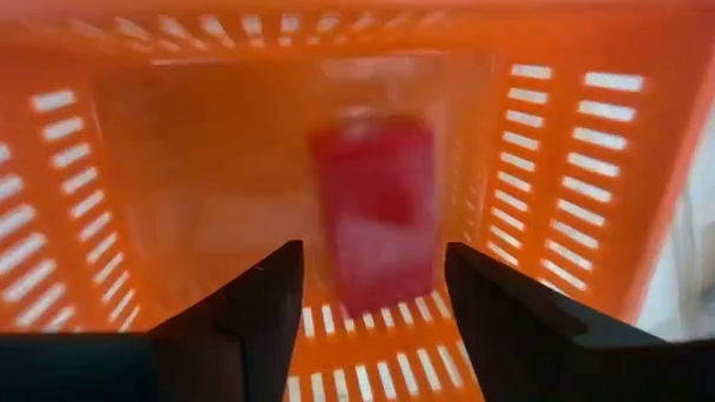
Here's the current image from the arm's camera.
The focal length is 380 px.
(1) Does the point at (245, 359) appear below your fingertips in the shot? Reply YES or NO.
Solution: YES.
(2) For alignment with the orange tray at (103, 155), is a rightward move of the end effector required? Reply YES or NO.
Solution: NO
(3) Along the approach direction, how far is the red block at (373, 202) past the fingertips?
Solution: Measured along the approach axis, the fingertips are short of the red block at (373, 202) by 18 millimeters.
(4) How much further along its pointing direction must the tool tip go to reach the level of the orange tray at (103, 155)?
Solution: Moving straight along its axis, the tool tip reaches the level of the orange tray at (103, 155) after 12 millimeters.
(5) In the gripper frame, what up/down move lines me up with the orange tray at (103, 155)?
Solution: In the gripper's own frame, the vertical correction needed to align with the orange tray at (103, 155) is 27 millimeters up.
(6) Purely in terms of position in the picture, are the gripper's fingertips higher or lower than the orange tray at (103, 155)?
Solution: The gripper's fingertips are lower in the picture.
